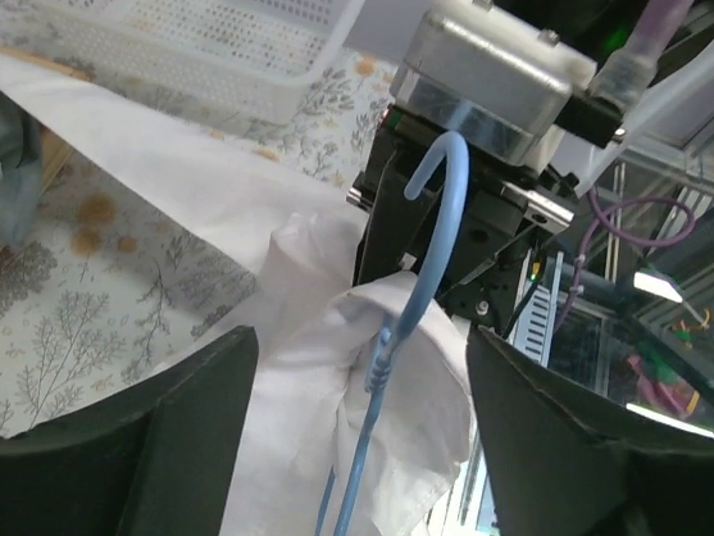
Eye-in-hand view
**Question:** in the picture how much farther away point (674, 284) is than point (354, 343)
Report lengths in cm. Roughly is fine. Number only.
**Answer:** 39

**Question:** in the picture how much farther away point (581, 319) is than point (131, 407)
Report lengths in cm. Roughly is fine. Number only.
**Answer:** 46

**Question:** in the picture how much farther away point (586, 355) is than point (664, 94)
Report lengths in cm. Roughly is fine. Number only.
**Answer:** 13

